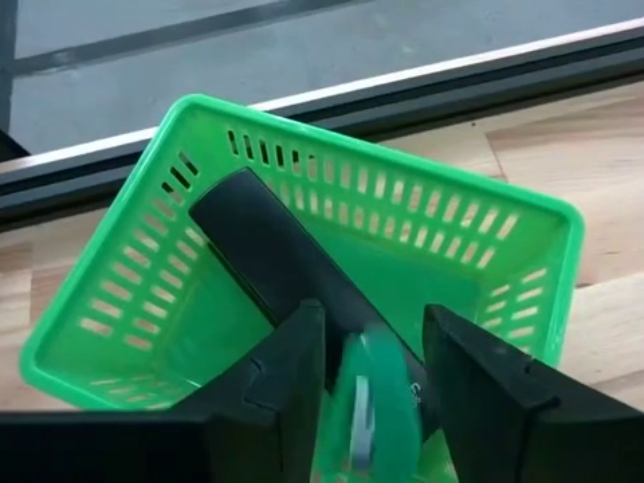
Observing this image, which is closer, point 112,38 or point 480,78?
point 480,78

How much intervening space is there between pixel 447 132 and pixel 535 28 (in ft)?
4.458

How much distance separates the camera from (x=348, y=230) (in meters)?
0.232

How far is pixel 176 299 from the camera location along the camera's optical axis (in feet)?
0.723

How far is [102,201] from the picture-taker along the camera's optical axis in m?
0.255

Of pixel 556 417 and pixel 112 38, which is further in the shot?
pixel 112 38

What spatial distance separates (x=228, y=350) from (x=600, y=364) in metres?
0.184

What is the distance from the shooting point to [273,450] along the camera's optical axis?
5.6 centimetres

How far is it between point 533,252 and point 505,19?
4.775 ft

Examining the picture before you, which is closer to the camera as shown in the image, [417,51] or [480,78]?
[480,78]

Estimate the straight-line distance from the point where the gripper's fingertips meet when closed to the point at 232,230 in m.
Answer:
0.101

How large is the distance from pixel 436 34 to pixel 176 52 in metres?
0.831

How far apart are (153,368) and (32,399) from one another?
6.2cm

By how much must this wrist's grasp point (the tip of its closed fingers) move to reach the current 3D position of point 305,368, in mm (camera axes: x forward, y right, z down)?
(-33, -16, 2)

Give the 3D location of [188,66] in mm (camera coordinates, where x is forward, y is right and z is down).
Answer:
(1377, -419, -550)

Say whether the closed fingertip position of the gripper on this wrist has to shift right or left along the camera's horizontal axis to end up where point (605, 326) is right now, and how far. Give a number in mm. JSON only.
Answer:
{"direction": "right", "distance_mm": 132}

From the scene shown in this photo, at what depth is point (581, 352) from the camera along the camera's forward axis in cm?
21.2

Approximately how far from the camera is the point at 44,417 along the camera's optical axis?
36mm

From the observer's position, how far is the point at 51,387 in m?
0.151

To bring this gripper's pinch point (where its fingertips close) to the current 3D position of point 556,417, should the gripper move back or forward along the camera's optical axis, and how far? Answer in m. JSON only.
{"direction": "back", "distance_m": 0.055}

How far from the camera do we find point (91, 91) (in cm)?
137.2

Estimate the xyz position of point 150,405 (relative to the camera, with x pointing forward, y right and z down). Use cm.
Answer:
(16.6, -6.5, 6.3)

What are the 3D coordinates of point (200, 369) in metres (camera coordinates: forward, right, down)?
(0.210, -0.058, 0.062)

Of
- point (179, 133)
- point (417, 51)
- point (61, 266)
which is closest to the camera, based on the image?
point (179, 133)

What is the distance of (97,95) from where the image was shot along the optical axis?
136.2cm

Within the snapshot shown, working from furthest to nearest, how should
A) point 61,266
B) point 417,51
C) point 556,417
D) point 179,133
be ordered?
point 417,51
point 61,266
point 179,133
point 556,417

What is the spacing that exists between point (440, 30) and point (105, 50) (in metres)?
1.101
